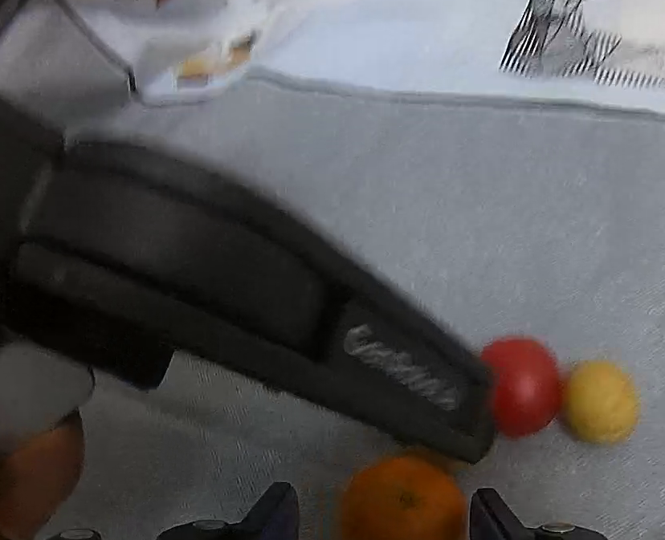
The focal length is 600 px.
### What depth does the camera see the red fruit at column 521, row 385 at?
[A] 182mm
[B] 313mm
A

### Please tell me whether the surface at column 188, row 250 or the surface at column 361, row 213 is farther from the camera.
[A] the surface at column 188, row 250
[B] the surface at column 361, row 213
B

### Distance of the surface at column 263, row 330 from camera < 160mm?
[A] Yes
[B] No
A

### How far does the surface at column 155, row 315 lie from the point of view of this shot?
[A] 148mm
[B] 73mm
B

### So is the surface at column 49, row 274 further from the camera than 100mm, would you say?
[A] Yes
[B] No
B

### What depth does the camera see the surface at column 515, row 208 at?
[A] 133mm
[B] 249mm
B

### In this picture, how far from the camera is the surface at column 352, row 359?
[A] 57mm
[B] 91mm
B

